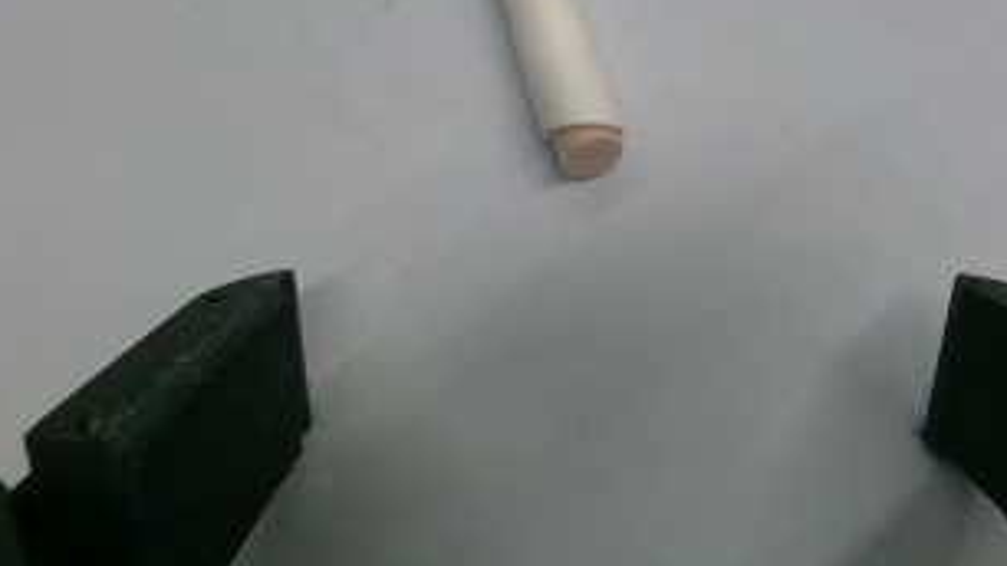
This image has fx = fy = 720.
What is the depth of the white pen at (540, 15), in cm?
12.0
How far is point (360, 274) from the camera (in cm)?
11.2
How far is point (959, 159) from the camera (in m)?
0.12
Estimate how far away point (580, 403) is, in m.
0.10
